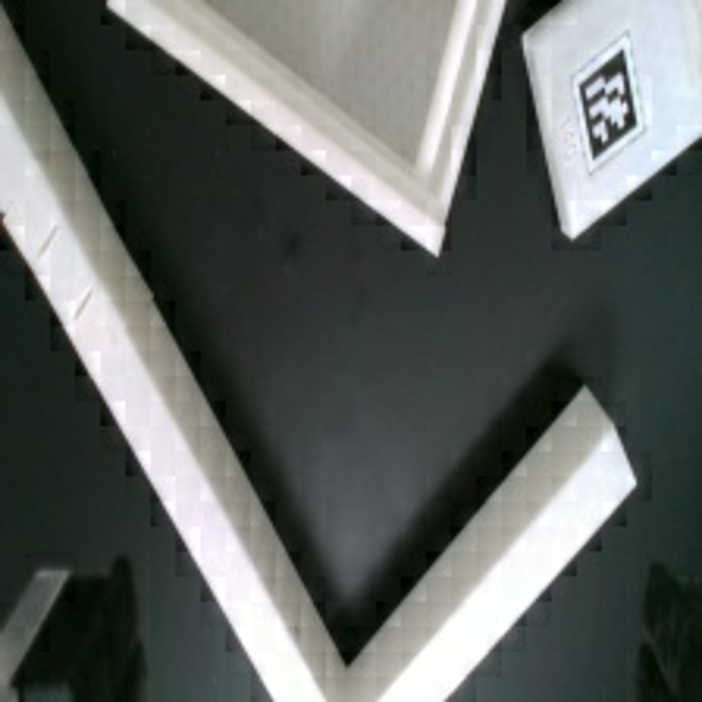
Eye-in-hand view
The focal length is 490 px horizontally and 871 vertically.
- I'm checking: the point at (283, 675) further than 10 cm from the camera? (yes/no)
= Yes
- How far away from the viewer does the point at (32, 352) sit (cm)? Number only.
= 24
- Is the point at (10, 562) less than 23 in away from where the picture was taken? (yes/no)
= Yes
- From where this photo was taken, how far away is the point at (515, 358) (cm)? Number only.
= 24
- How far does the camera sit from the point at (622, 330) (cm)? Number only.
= 24
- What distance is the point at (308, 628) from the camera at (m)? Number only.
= 0.25
